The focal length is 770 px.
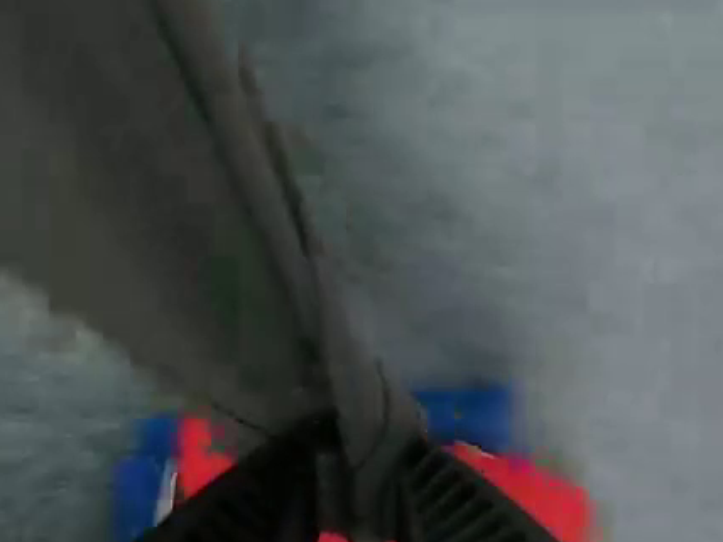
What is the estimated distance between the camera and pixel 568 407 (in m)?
0.330

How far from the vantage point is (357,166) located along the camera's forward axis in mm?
295

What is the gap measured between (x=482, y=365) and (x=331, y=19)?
0.481ft

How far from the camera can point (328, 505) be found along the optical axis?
0.405 feet

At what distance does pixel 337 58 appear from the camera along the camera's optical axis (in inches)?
11.66

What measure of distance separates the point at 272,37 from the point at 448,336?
0.427 ft

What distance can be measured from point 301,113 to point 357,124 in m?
0.022

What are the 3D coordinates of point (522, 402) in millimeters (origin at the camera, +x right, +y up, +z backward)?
(68, -56, -318)

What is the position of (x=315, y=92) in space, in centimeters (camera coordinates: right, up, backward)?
(-1.7, 6.7, -29.3)

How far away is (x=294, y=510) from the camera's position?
0.359ft

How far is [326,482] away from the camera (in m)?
0.123

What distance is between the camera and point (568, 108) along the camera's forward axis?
32.9 centimetres

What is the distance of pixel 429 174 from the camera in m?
0.301

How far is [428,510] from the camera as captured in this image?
4.19 inches

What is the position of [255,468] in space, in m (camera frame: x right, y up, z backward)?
(-0.016, -0.030, -0.115)
